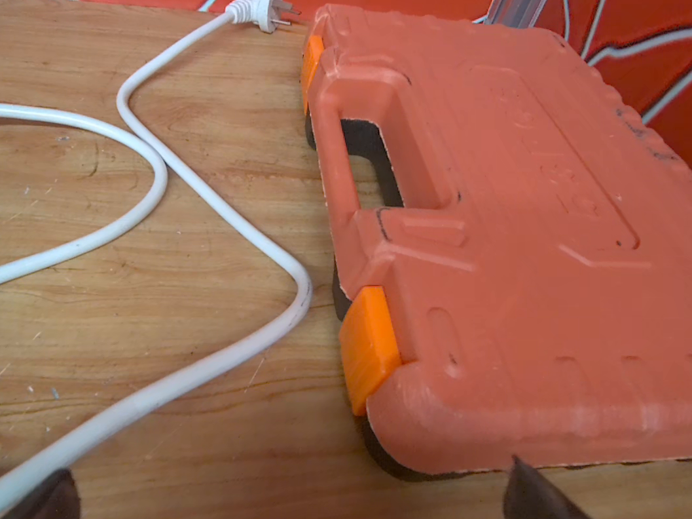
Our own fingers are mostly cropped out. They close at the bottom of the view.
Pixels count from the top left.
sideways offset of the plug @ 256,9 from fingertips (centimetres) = left by 3
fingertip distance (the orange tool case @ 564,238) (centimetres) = 15
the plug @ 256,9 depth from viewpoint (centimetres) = 37
